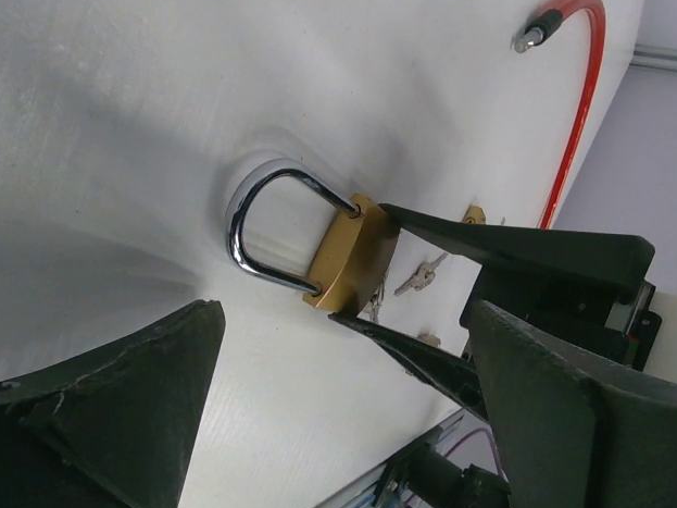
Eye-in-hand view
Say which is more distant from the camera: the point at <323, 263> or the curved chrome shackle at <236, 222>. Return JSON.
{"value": "point at <323, 263>"}

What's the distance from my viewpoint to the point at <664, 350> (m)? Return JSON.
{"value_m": 0.170}

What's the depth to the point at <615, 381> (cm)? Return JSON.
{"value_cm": 7.6}

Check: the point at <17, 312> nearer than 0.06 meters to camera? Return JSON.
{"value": false}

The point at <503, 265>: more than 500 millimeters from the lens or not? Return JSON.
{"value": false}

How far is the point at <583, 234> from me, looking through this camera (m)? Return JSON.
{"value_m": 0.178}

